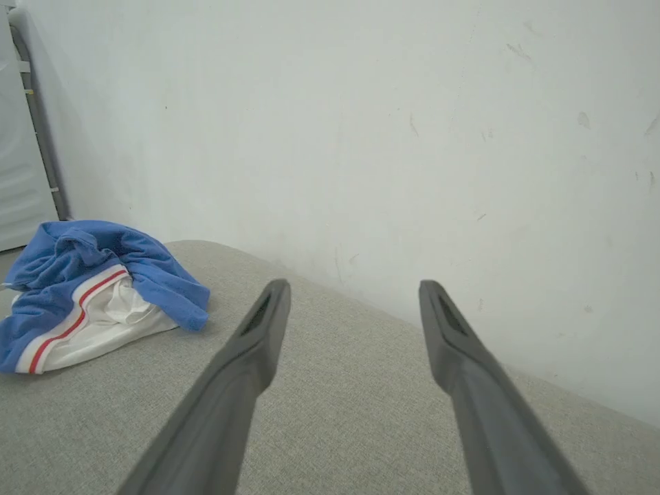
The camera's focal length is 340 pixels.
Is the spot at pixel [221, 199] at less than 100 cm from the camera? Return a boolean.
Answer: True
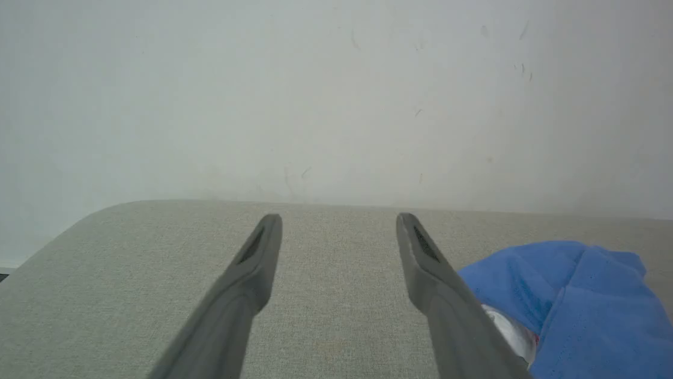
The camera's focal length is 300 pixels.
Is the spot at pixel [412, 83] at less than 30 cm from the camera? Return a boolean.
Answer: False
